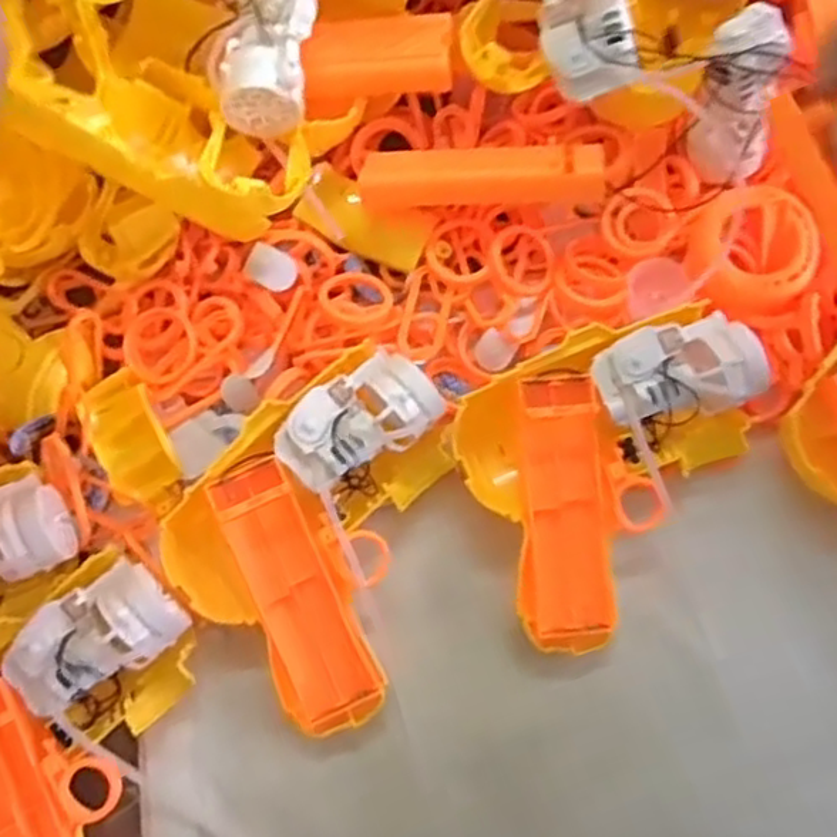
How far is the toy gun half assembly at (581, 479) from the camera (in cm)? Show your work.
Edge pixels: (752, 328), (530, 641)
True size ~ 16.5 cm
Size in the image = sqrt((752 - 530)**2 + (641 - 328)**2) = 384 px
Focal length ~ 840 px
Distance from the camera = focal length * true size / size in the image = 840 * 16.5 / 384 = 36.1 cm
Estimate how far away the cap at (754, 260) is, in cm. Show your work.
Edge pixels: (686, 251), (821, 251)
True size ~ 6.1 cm
Size in the image = 821 - 686 = 135 px
Distance from the camera = focal length * true size / size in the image = 840 * 6.1 / 135 = 38.0 cm
